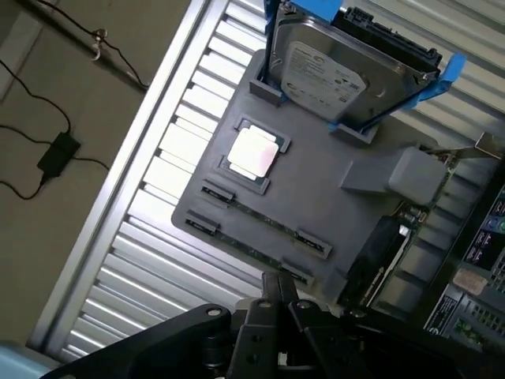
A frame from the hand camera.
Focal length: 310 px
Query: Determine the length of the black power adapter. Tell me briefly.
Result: That's around 19.4 centimeters.
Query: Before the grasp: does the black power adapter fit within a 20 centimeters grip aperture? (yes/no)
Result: yes
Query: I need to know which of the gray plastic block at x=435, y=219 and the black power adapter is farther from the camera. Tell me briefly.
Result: The black power adapter.
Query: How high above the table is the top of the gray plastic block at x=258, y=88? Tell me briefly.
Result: Its top is 4.6 centimeters up.
